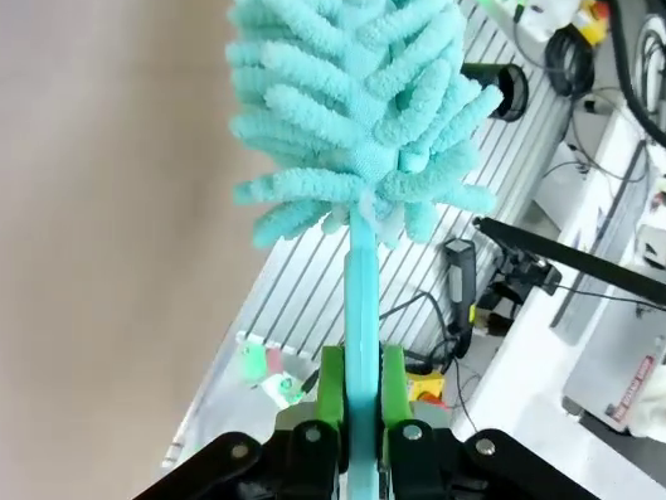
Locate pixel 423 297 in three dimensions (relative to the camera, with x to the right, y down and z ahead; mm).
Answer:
(150, 79, 739)

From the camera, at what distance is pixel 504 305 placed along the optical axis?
0.767 metres

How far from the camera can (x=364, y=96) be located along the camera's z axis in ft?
0.392

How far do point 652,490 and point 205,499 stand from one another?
608 mm

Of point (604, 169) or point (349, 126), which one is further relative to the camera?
point (604, 169)

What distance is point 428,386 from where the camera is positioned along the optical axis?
2.395 ft

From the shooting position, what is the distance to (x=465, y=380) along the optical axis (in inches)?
29.92

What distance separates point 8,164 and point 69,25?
113 millimetres

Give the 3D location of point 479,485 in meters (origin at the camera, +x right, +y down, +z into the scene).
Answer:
(0.032, 0.052, 0.088)

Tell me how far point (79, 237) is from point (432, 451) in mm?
324

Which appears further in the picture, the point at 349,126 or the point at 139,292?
the point at 139,292

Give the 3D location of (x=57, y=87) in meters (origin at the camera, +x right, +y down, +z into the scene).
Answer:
(-0.206, -0.122, 0.282)

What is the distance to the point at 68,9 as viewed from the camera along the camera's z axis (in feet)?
0.878

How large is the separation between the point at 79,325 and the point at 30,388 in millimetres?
76

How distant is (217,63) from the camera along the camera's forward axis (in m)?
0.347

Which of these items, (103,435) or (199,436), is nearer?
(103,435)

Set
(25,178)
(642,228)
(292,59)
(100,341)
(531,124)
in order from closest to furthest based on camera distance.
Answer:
(292,59) < (25,178) < (100,341) < (531,124) < (642,228)

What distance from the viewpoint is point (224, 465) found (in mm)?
92

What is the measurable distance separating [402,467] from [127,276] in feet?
1.059

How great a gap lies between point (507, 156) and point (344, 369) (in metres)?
0.717

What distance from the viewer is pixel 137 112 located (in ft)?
1.061

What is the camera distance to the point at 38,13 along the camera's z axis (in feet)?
0.837

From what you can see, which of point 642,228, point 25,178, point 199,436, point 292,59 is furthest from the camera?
point 642,228
